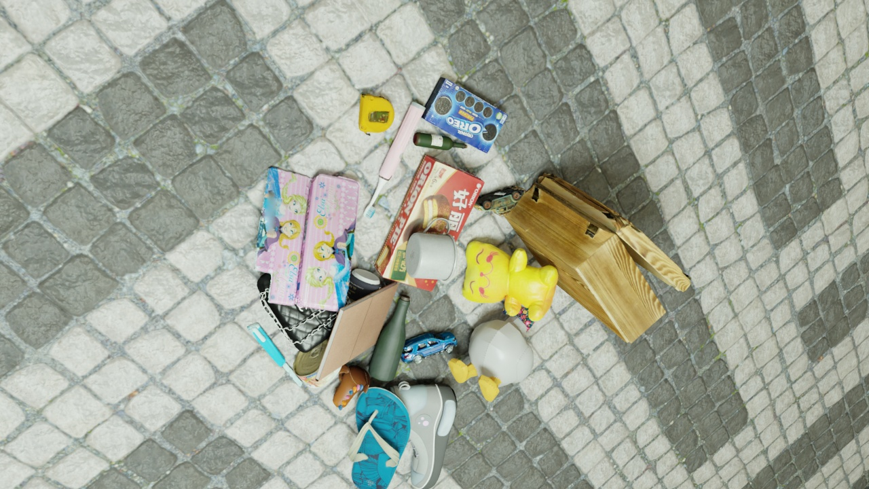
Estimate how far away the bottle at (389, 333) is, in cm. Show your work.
Opposite edges: (404, 294), (378, 381)
True size ~ 17.9 cm
Size in the image = sqrt((404 - 378)**2 + (381 - 294)**2) = 91 px
Focal length ~ 620 px
Distance = focal length * true size / size in the image = 620 * 17.9 / 91 = 122.0 cm
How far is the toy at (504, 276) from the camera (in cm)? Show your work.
Opposite edges: (465, 270), (554, 291)
True size ~ 18.0 cm
Size in the image = sqrt((554 - 465)**2 + (291 - 270)**2) = 91 px
Distance = focal length * true size / size in the image = 620 * 18.0 / 91 = 122.6 cm
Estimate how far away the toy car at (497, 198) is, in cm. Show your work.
Opposite edges: (475, 207), (525, 192)
True size ~ 10.1 cm
Size in the image = sqrt((525 - 475)**2 + (207 - 192)**2) = 52 px
Distance = focal length * true size / size in the image = 620 * 10.1 / 52 = 120.4 cm
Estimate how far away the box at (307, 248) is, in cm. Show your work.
Opposite edges: (318, 174), (301, 307)
True size ~ 22.5 cm
Size in the image = sqrt((318 - 301)**2 + (307 - 174)**2) = 134 px
Distance = focal length * true size / size in the image = 620 * 22.5 / 134 = 104.1 cm
